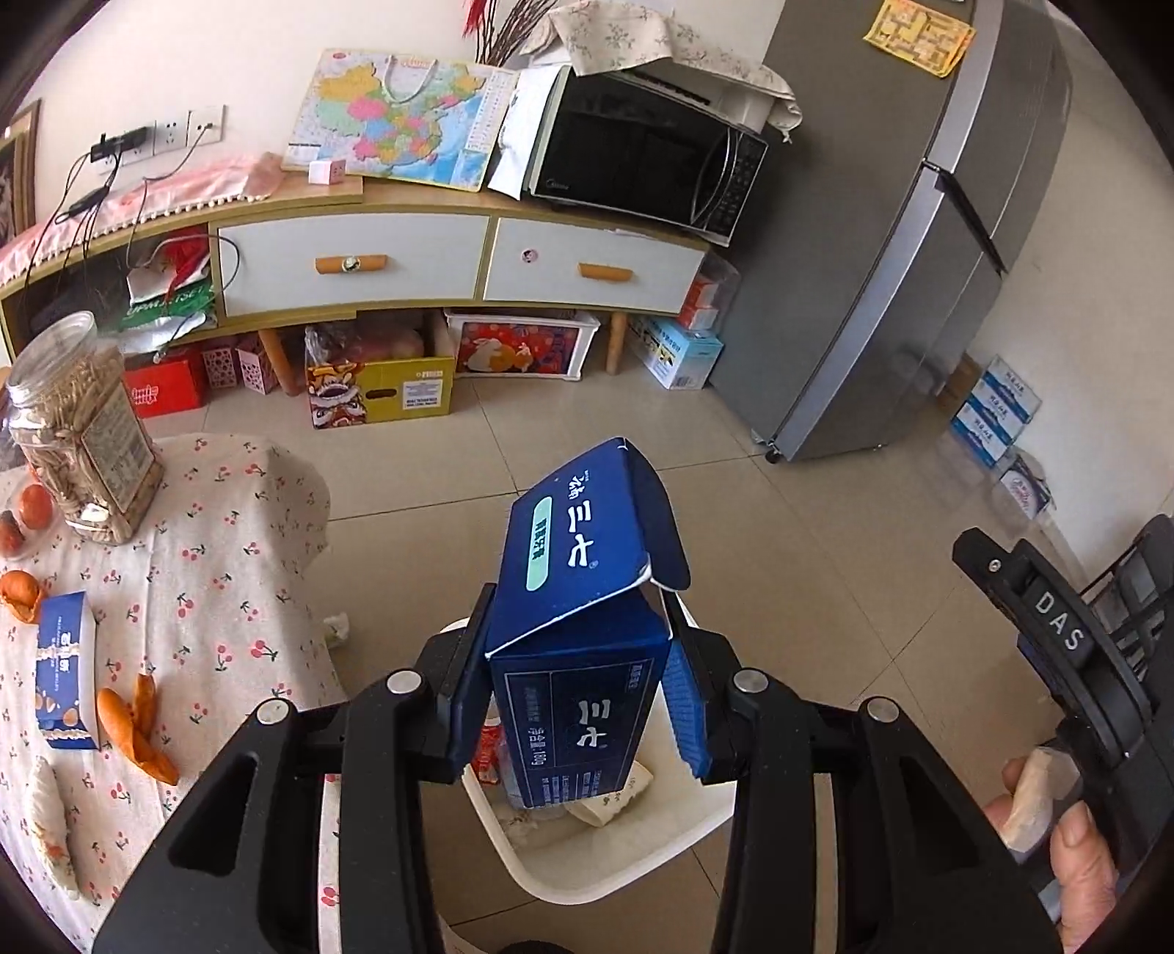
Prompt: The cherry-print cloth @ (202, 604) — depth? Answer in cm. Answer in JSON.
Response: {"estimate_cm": 20.8}

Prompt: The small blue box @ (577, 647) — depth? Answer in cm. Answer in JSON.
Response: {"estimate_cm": 8.8}

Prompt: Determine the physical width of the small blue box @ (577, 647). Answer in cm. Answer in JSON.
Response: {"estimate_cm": 3.9}

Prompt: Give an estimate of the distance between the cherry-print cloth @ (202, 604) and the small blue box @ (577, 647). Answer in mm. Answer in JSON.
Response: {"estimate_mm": 273}

